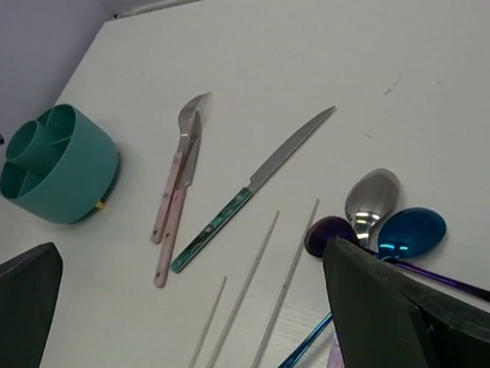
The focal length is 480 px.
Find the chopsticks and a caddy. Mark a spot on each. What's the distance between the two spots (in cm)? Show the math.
Chopsticks: at (224, 335), depth ≈ 41.4 cm
Caddy: at (59, 164), depth ≈ 55.7 cm
Offset in the image plane ≈ 24.6 cm
Depth offset = 55.7 - 41.4 = 14.3 cm
Total distance = √(offset in the image plane² + depth offset²) = √(24.6² + 14.3²) = 28.5 cm
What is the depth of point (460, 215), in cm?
34.6
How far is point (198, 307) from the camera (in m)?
0.447
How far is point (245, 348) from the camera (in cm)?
39.5
